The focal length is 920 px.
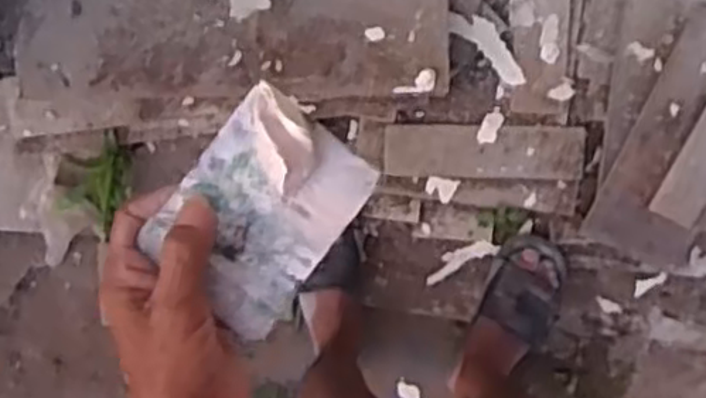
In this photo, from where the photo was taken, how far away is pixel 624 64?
1.309 meters

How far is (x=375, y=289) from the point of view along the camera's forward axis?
4.663 ft

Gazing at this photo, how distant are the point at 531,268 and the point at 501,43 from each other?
0.329 meters

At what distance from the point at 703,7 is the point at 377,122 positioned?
0.474 meters

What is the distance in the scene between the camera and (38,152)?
1346 mm

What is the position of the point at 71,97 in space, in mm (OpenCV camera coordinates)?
(-403, -146, 1299)

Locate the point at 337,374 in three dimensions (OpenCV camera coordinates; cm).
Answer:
(-2.0, 21.4, 114.0)

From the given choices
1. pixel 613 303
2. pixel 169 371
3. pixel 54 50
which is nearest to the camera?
pixel 169 371

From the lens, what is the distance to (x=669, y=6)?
4.216 ft

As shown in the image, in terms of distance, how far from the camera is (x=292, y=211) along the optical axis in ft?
1.505

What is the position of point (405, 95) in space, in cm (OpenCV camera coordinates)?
(7.2, -14.4, 129.3)

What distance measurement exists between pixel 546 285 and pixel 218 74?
22.30 inches

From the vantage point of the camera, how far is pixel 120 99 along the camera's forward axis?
129.1 centimetres

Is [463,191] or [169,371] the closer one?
[169,371]

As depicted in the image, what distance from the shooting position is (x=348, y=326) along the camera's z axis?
4.457 ft

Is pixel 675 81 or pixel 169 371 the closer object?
pixel 169 371

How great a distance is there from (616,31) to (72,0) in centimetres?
75.9

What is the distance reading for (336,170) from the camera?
1.498 feet

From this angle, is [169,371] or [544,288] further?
[544,288]

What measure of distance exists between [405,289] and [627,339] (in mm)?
341

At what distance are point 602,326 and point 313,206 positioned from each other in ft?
3.469

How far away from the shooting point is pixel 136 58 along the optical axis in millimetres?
1268

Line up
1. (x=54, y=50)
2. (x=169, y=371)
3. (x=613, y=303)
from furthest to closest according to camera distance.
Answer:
1. (x=613, y=303)
2. (x=54, y=50)
3. (x=169, y=371)
